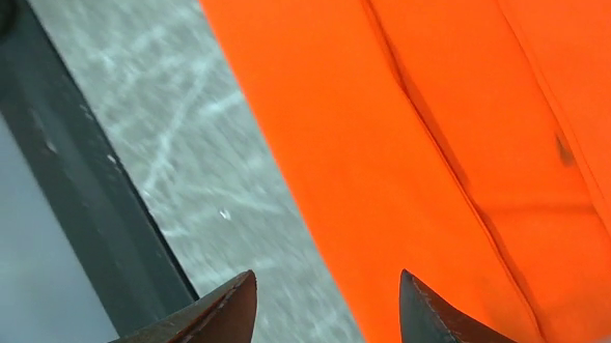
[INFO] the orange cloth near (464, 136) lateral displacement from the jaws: 7.1 cm to the right
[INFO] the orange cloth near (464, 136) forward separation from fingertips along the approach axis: 10.0 cm
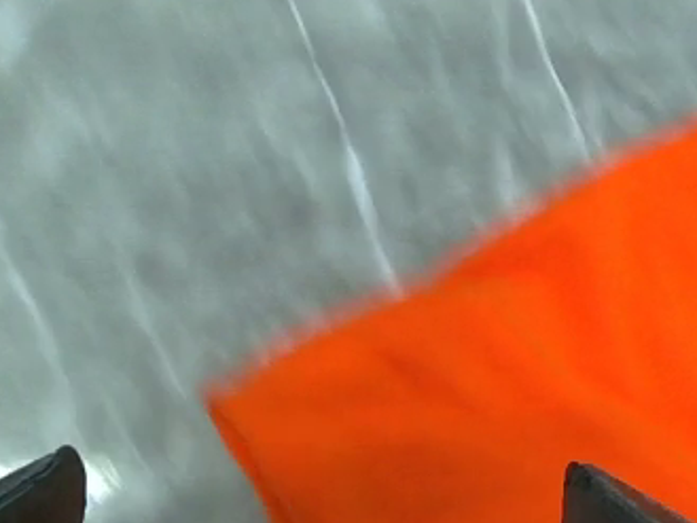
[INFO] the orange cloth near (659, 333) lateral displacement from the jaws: 12.1 cm to the right
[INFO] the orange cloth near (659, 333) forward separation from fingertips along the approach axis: 13.5 cm
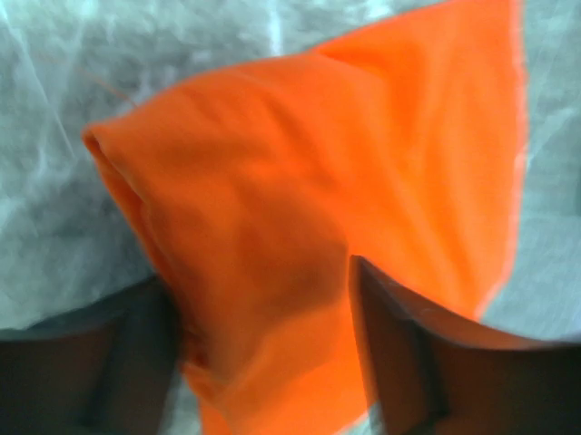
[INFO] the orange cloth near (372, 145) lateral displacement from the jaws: 4.5 cm to the right
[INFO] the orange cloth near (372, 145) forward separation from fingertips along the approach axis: 5.3 cm
